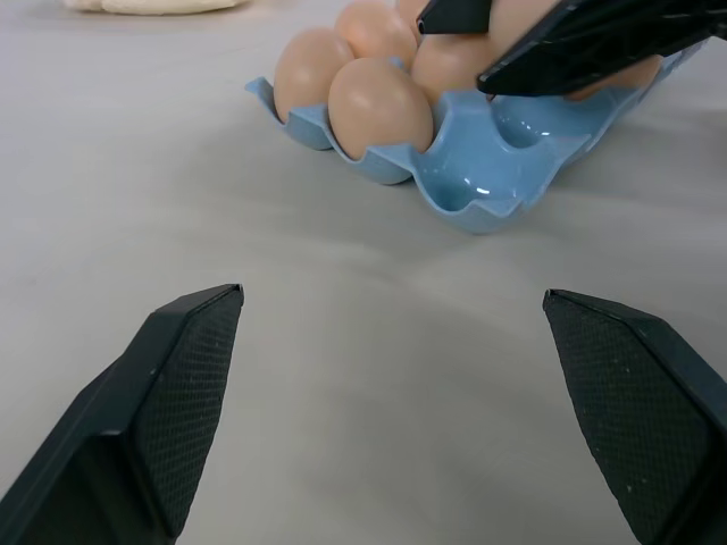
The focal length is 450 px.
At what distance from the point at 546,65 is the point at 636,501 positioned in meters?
0.128

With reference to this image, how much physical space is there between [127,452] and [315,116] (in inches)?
6.00

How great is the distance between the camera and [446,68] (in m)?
0.190

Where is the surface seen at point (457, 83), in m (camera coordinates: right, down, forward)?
(0.040, -0.082, 0.190)

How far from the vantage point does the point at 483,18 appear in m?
0.183

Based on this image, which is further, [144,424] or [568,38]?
[568,38]

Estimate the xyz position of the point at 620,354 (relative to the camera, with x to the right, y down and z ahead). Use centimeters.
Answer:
(4.3, 1.3, 7.4)

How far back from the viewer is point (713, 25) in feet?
0.433

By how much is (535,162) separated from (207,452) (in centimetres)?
14.8

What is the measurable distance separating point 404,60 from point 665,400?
19.1 centimetres

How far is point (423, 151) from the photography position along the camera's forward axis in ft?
0.584

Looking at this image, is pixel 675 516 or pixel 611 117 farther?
pixel 611 117

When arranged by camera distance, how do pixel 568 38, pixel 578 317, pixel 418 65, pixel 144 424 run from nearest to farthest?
pixel 144 424
pixel 578 317
pixel 568 38
pixel 418 65

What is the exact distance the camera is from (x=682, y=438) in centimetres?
6.1

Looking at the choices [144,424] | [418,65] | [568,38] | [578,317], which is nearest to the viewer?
[144,424]

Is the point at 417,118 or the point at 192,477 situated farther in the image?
the point at 417,118

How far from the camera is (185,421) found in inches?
2.78

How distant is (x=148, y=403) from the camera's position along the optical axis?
0.060 metres

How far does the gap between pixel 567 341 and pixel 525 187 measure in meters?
0.093

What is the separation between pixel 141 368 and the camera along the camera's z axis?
2.51 inches

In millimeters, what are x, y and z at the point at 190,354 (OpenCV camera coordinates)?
(-28, 13, 72)

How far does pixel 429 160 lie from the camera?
0.571 ft

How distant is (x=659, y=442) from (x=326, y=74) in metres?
0.177
